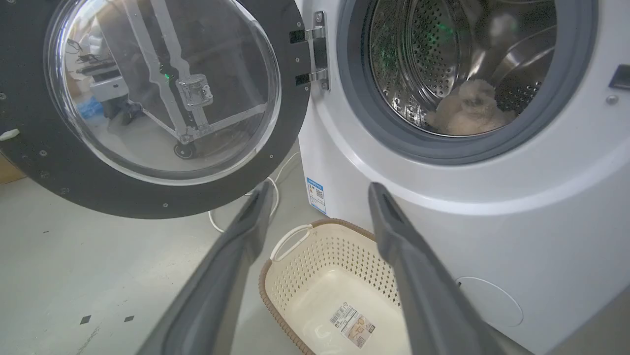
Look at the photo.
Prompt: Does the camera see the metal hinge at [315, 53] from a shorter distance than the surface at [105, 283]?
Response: yes

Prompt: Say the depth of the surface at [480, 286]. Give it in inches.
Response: It's roughly 16.5 inches from the lens.

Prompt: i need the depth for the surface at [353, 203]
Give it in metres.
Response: Roughly 0.592 metres from the viewpoint.

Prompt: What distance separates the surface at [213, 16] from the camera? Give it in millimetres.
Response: Somewhere near 344 millimetres.

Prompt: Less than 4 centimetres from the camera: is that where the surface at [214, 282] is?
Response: no

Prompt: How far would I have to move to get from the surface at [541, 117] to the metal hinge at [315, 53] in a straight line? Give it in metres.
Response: It's about 0.364 metres.

